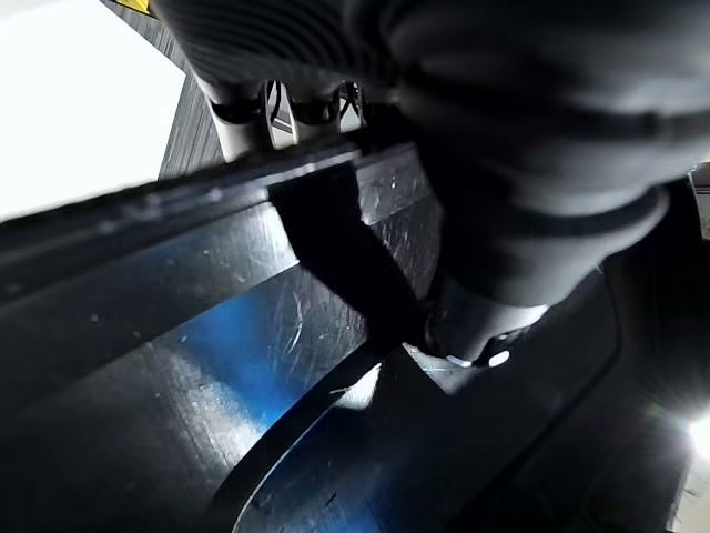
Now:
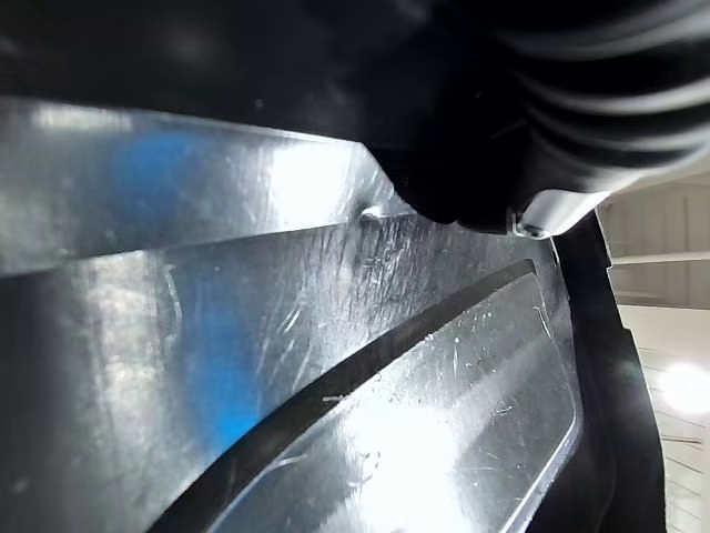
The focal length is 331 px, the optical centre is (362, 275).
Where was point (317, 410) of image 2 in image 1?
moved
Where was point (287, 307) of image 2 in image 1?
moved
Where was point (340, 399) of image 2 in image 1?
moved
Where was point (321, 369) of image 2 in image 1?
moved
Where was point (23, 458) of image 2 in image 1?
on the gripper
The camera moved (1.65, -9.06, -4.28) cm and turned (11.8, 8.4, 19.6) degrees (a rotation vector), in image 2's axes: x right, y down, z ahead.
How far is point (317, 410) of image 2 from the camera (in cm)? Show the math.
In image 1: it moved, so can't triangulate
Estimated depth ≈ 9.0 cm
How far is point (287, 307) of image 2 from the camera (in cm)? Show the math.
In image 1: it moved, so can't triangulate
Estimated depth ≈ 9.1 cm
